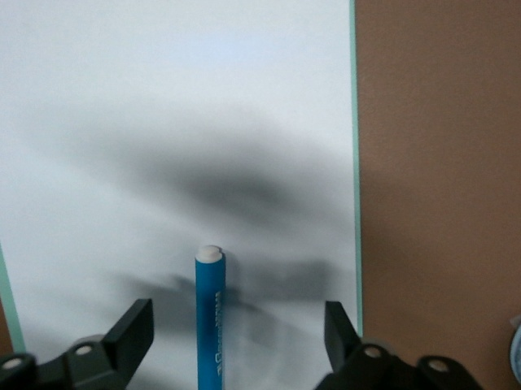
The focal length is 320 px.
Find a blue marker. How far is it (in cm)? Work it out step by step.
Location: (210, 260)
Edge pixels: (196, 317), (221, 317)
Size in pixels = 221 − 196 = 25 px
Physical size ≈ 1.5 cm
Distance from the camera = focal length × physical size / size in pixels = 320 × 1.5 / 25 = 19.2 cm
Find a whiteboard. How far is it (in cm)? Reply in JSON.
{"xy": [171, 127], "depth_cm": 17.6}
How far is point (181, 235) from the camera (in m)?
0.187
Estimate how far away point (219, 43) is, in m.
0.168
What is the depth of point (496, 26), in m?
0.169
